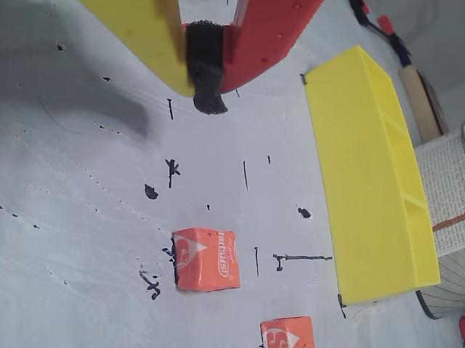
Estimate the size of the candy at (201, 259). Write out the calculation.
Actual size ≈ 4.9 cm
Edges: (175, 262), (236, 256)
Size in the image = √((236 − 175)² + (262 − 256)²) = 61 px
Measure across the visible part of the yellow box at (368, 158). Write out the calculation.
Actual size ≈ 35.5 cm
Edges: (350, 49), (391, 294)
Size in the image = √((391 − 350)² + (294 − 49)²) = 248 px
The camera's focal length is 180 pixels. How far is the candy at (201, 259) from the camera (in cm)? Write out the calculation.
Distance = focal length × actual size ÷ size in the image = 180 × 4.9 ÷ 61 = 14.5 cm
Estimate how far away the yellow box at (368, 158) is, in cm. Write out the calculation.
Distance = focal length × actual size ÷ size in the image = 180 × 35.5 ÷ 248 = 25.8 cm
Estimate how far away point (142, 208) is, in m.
0.135
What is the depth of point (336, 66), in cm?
28.7
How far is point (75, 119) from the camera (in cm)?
12.4
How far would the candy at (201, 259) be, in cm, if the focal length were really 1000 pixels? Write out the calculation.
Distance = focal length × actual size ÷ size in the image = 1000 × 4.9 ÷ 61 = 80.3 cm
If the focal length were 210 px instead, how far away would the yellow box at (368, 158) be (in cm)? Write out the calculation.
Distance = focal length × actual size ÷ size in the image = 210 × 35.5 ÷ 248 = 30.1 cm
